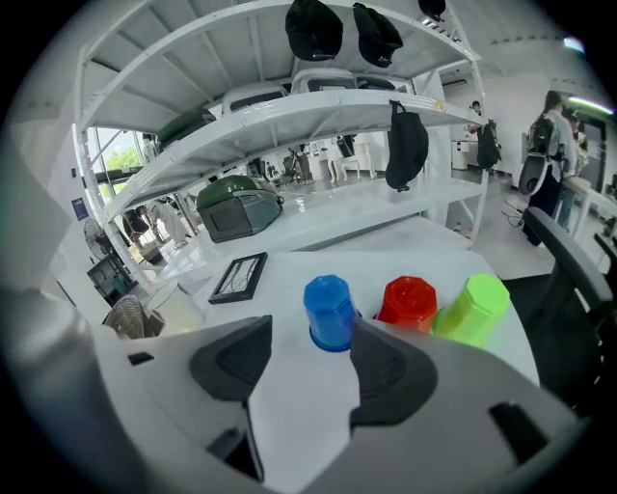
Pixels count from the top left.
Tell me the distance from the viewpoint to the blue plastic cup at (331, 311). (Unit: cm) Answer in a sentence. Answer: Measured from the camera, the blue plastic cup at (331, 311) is 12.3 cm away.
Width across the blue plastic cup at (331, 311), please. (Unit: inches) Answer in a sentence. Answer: For the blue plastic cup at (331, 311), the width is 1.8 in.
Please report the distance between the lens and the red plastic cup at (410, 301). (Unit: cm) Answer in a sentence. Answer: The red plastic cup at (410, 301) has a depth from the camera of 10.3 cm.
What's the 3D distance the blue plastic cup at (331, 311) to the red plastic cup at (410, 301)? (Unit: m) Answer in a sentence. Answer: The Euclidean distance from the blue plastic cup at (331, 311) to the red plastic cup at (410, 301) measures 0.069 m.
